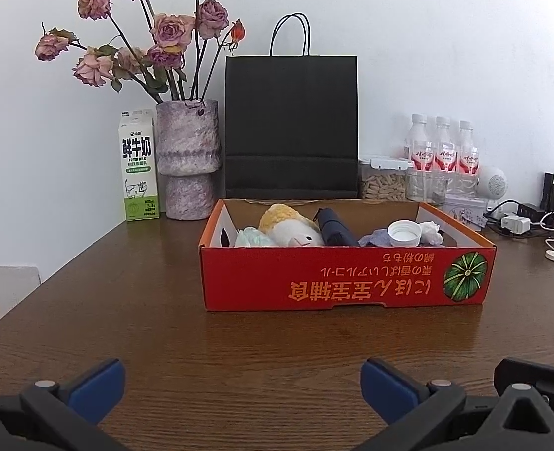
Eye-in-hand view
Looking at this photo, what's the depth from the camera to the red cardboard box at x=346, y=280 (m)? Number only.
0.366
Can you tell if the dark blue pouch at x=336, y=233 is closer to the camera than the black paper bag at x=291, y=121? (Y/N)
Y
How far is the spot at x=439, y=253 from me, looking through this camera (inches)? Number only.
14.3
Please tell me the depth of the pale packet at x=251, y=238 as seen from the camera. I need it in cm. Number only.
37.3
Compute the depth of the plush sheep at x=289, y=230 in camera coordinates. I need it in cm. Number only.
43.4
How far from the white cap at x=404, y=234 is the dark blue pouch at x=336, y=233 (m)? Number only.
0.101
